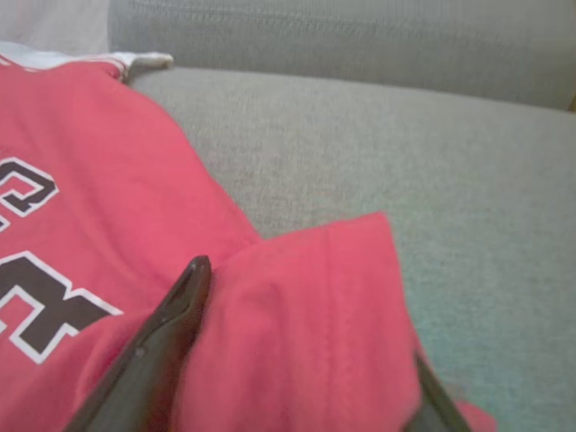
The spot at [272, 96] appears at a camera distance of 0.195 metres.
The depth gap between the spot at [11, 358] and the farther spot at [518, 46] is 0.247 metres.
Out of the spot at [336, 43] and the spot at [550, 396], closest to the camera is the spot at [550, 396].
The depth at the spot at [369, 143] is 0.178 metres.
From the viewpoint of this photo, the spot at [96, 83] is 0.158 metres away.
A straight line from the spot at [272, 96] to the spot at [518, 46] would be 0.312 metres long.
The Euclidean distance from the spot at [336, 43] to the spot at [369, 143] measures 0.206 metres.
